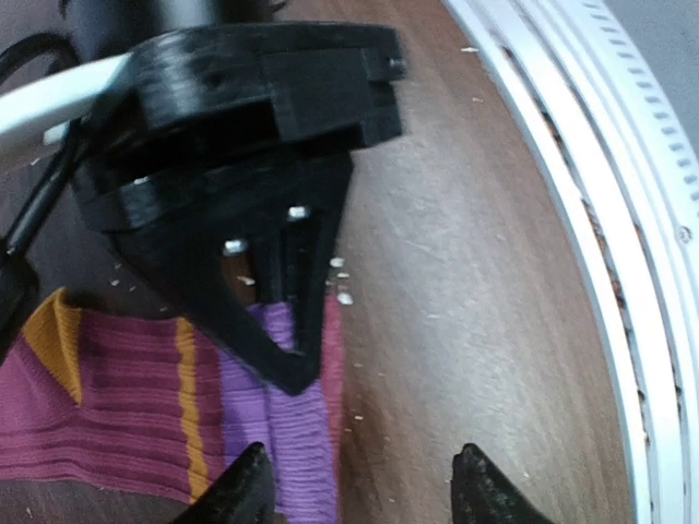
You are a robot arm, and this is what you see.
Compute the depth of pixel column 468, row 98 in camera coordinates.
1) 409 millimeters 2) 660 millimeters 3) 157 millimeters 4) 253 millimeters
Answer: 3)
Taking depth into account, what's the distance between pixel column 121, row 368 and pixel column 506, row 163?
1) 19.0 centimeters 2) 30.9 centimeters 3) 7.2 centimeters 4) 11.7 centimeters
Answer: 1)
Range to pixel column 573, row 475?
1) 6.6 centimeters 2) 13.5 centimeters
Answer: 2)
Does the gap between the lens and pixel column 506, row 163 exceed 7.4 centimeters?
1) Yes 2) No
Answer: 1)
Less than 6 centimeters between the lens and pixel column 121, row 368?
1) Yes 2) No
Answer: 2)
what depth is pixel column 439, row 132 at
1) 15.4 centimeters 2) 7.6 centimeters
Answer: 1)
